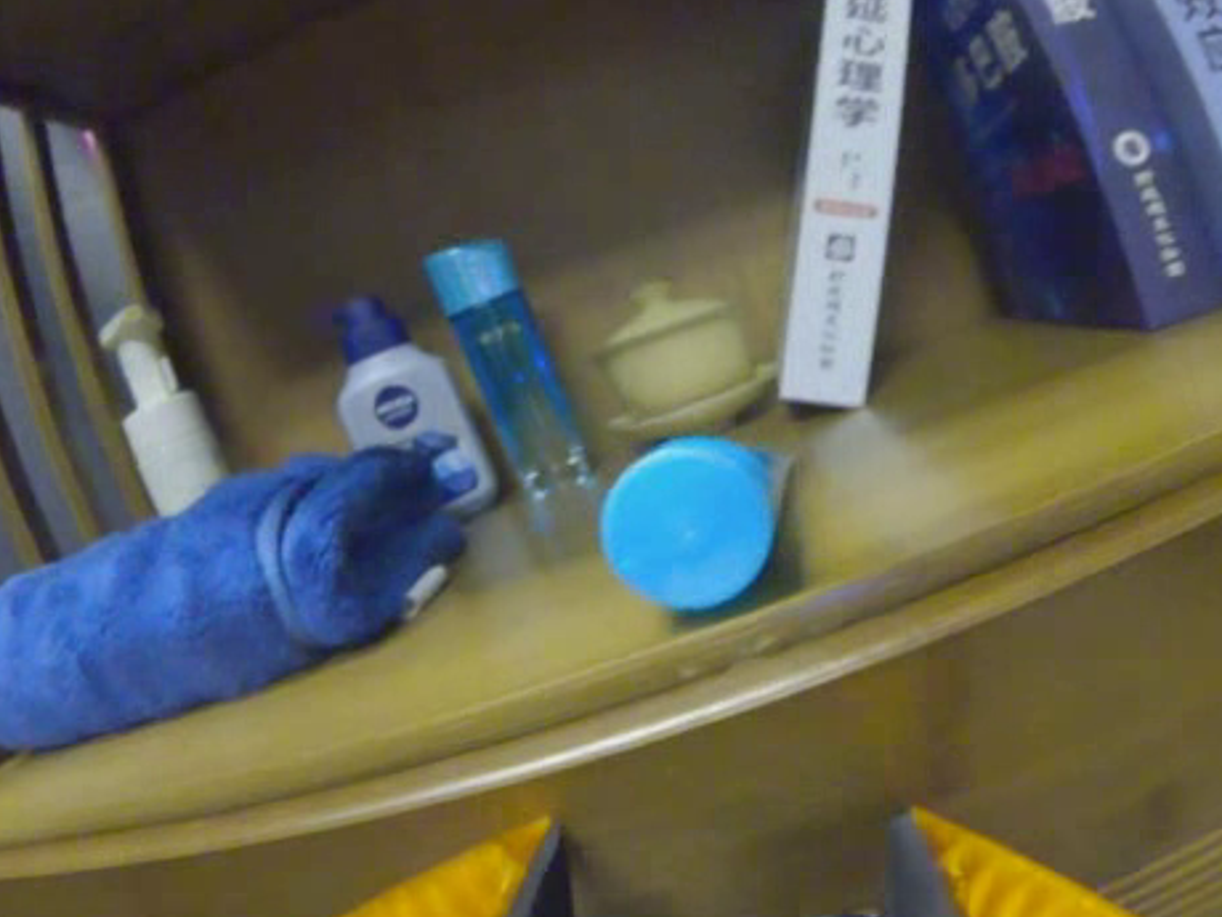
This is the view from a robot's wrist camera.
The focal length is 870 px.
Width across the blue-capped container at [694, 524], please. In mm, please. The blue-capped container at [694, 524]: about 30 millimeters.
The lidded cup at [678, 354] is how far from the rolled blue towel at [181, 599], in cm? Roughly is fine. approx 24 centimeters
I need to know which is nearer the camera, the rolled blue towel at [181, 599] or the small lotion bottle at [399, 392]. The rolled blue towel.
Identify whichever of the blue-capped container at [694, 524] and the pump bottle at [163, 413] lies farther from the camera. I'd go with the pump bottle.
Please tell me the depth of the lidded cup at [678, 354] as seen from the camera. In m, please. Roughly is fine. It's roughly 0.38 meters from the lens.
